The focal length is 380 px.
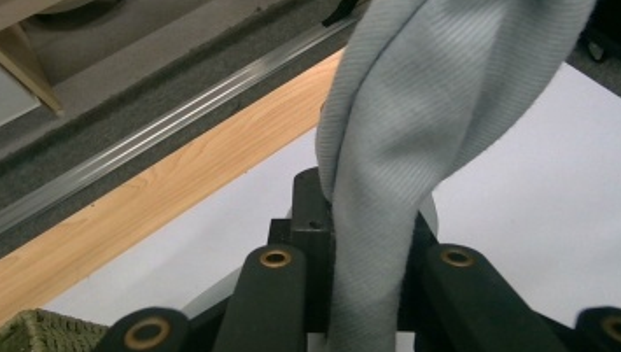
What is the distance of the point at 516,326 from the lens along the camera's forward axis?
0.06 metres

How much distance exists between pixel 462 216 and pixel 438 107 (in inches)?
14.07

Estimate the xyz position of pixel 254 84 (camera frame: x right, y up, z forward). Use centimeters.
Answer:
(-19.8, 32.2, 134.0)

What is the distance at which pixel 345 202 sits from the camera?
7.7 centimetres

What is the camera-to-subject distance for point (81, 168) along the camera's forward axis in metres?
1.21

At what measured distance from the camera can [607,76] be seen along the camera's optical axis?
1.23m

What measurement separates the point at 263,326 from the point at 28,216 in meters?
1.39

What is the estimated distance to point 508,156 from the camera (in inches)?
16.51

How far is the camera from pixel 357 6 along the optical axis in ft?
4.85

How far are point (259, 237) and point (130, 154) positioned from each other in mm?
1000

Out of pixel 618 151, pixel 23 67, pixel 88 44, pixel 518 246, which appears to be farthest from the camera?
pixel 88 44

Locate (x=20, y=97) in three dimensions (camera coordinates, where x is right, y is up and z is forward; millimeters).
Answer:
(-950, 258, 1214)

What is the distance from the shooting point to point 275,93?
519 millimetres

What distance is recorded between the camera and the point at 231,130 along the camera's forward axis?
496 mm

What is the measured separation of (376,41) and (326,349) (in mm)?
66

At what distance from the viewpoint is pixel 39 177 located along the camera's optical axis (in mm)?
1215

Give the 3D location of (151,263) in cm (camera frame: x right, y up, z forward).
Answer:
(-16.8, -9.2, 39.7)

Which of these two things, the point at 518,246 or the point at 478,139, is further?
the point at 518,246

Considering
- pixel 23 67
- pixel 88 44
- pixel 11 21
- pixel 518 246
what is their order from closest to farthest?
pixel 518 246
pixel 11 21
pixel 23 67
pixel 88 44

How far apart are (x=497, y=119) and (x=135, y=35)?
167.3 centimetres

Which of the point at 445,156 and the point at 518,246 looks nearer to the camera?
the point at 445,156

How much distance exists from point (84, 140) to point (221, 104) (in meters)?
0.48

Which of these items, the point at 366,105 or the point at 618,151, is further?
the point at 618,151
